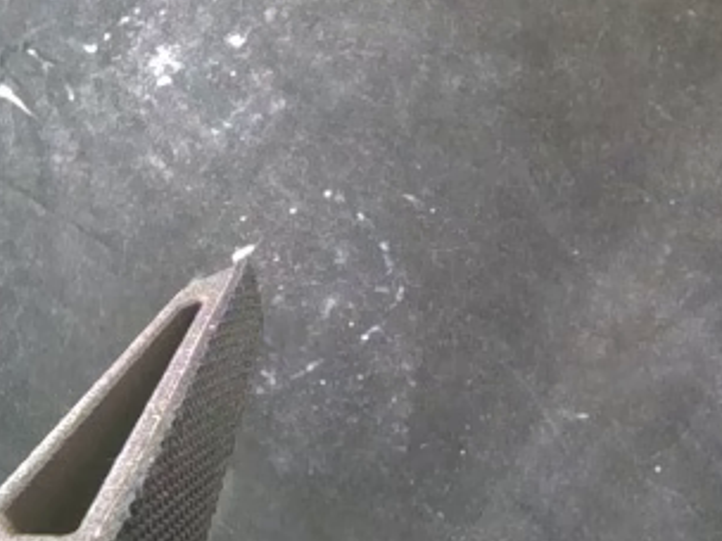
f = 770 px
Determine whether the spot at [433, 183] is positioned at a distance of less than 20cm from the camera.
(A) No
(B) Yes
A
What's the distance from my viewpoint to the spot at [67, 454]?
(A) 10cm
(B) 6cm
A
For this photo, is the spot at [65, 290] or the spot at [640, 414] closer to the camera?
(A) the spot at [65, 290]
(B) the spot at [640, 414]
B
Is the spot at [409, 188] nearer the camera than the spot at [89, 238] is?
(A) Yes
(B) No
A
